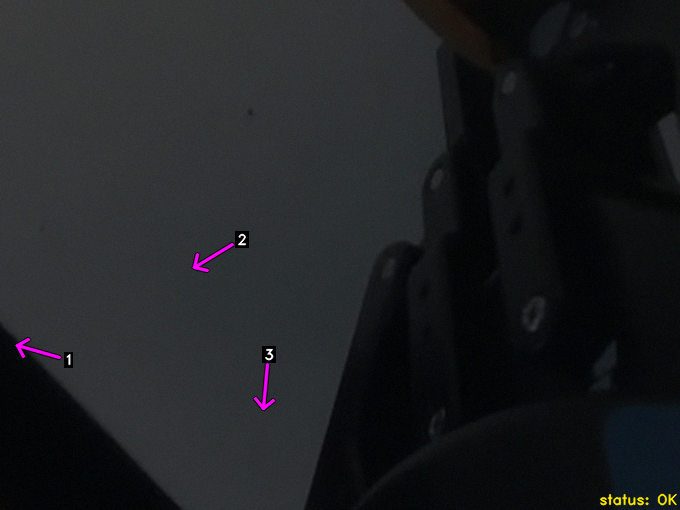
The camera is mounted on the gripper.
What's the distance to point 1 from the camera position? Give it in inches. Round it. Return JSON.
{"value_in": 21}

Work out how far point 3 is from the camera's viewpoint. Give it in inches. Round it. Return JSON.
{"value_in": 20}

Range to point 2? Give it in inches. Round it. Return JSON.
{"value_in": 18}

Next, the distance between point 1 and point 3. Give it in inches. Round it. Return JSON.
{"value_in": 4}

